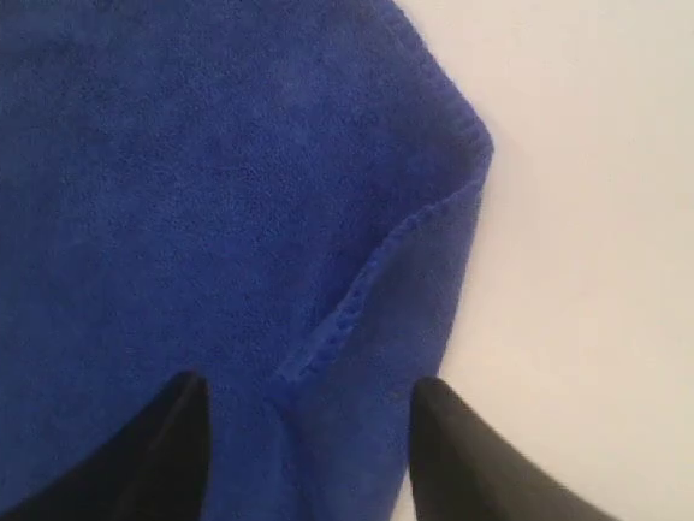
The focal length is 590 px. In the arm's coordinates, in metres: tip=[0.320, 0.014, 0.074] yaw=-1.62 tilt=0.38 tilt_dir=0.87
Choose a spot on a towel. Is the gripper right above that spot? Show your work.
Towel: at (142, 181)
Where the gripper would land: (359, 350)
Error right in the picture ≈ -0.079 m
Error up in the picture ≈ 0.048 m
Picture right, in the arm's axes = (cos(yaw), sin(yaw)) = (cos(-1.62), sin(-1.62)) = (-0.049, -0.999)
Picture up, in the arm's axes = (-sin(yaw), cos(yaw)) = (0.999, -0.049)
Move = error right * picture right + error up * picture up = -0.079 * (-0.049, -0.999) + 0.048 * (0.999, -0.049) = (0.052, 0.077) m
Target = tip + move = (0.320, 0.014) + (0.052, 0.077) = (0.372, 0.091) m
Length of the move = sqrt(0.052^2 + 0.077^2) = 0.093 m
Lined up (within 0.02 m)? 0.093 >= 0.02, so no
